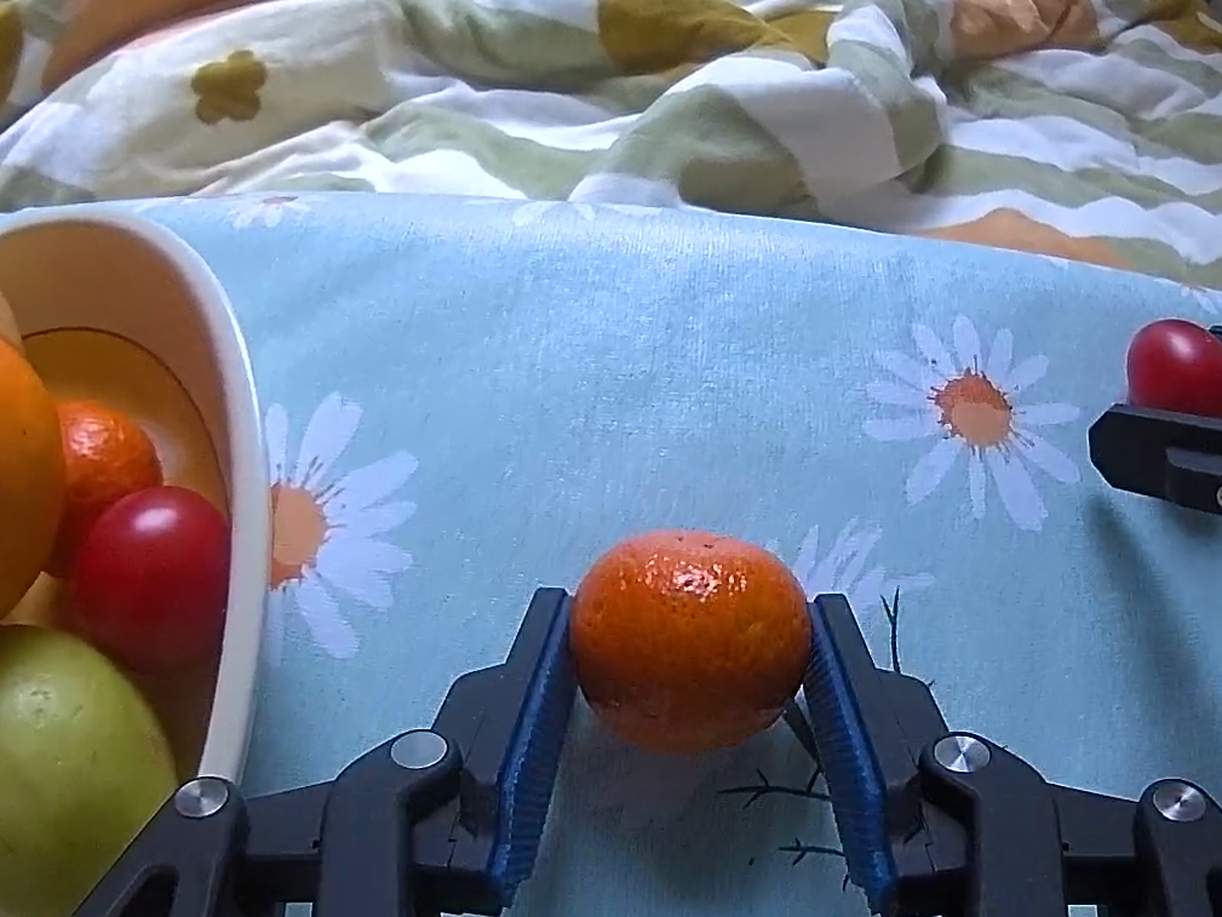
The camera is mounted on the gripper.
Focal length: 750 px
teleop here, will the tangerine fit between the pads at 0.58 inches open?
nope

Depth of the tangerine from the viewer in inches?
approx. 4 inches

What's the z-distance of the fruit bowl from the camera in inches?
approx. 4 inches

